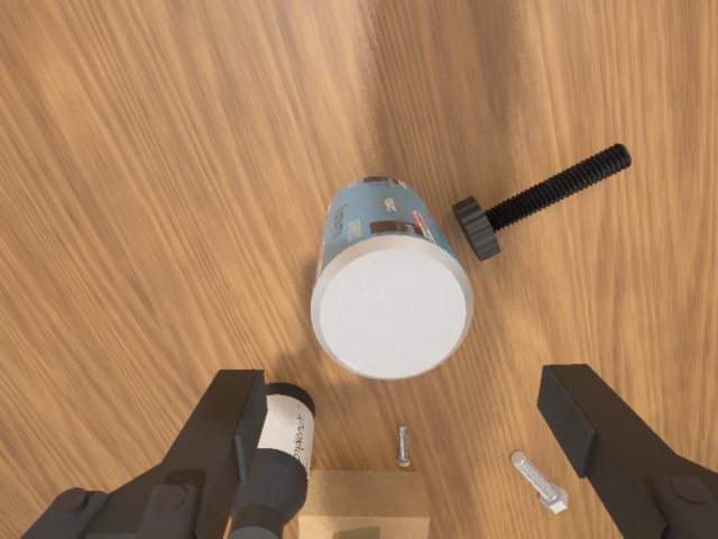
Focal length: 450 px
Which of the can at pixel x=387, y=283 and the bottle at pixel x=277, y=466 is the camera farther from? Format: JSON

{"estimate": "bottle"}

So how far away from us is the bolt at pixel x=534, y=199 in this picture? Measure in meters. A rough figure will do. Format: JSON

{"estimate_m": 0.26}

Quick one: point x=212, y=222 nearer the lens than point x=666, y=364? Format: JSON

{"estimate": true}

